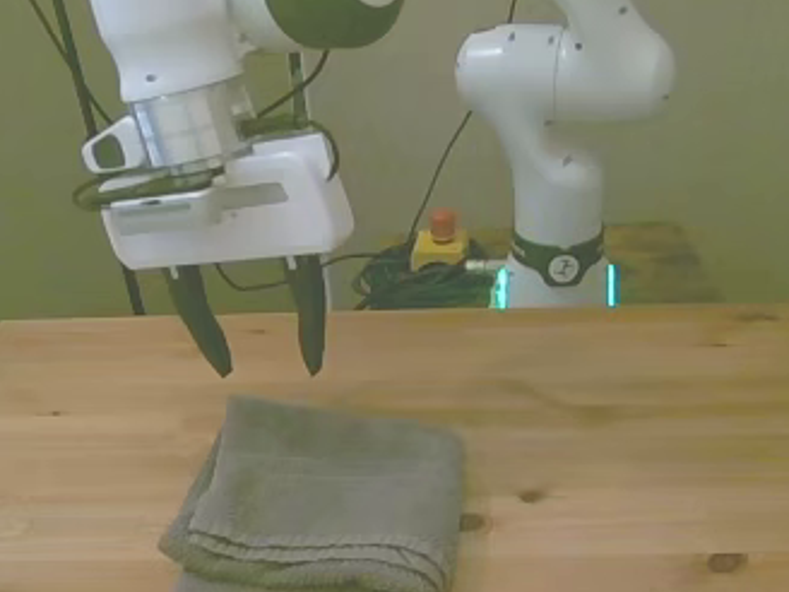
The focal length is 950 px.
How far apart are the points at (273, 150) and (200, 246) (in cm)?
10.4
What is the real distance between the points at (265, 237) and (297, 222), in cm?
3.0
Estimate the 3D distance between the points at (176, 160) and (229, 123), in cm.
4.4
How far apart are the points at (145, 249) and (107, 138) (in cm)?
9.0
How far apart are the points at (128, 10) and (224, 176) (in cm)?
12.2
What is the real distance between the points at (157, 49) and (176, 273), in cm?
17.8
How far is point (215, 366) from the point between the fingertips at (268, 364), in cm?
4.5
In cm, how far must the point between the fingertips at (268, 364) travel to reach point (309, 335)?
6.0
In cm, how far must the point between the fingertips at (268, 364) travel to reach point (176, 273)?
10.0
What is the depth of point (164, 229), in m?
0.71
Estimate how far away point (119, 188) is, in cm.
70.5
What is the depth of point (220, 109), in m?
0.64
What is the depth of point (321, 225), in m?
0.66
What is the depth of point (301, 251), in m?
0.69
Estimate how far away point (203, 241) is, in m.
0.70
